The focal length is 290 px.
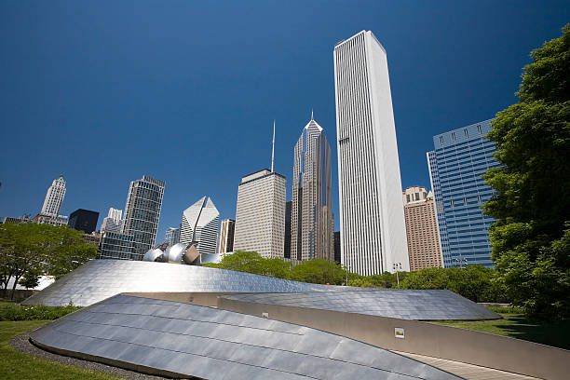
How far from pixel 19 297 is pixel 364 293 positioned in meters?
40.6

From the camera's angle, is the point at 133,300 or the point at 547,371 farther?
the point at 133,300

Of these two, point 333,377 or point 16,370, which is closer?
point 333,377

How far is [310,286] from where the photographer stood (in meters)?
32.7

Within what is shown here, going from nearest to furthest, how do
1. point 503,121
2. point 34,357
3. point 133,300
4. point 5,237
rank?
1. point 34,357
2. point 133,300
3. point 503,121
4. point 5,237

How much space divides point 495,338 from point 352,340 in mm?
5069

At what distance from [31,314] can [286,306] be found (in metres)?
14.3

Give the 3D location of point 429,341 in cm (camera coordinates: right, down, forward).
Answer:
(509, 532, 1033)

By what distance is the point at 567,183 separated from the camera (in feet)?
38.2

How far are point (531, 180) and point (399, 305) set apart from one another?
491 inches

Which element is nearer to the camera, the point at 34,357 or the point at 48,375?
the point at 48,375

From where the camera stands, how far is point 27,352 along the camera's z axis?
8930 mm

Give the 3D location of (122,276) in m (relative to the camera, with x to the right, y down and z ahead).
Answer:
(-14.48, 7.68, 26.19)

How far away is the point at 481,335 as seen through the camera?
8883 millimetres

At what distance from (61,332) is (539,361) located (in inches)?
554

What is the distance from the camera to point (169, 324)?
8.39 m

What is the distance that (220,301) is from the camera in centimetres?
1739

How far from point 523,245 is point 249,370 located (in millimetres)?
13643

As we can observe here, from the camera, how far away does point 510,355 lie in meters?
8.25

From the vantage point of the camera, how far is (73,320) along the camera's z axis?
10242 mm

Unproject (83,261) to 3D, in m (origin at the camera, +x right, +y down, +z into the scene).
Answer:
(-30.79, 10.88, 44.88)

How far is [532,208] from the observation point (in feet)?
46.0

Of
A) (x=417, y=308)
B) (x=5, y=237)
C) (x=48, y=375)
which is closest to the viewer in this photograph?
(x=48, y=375)
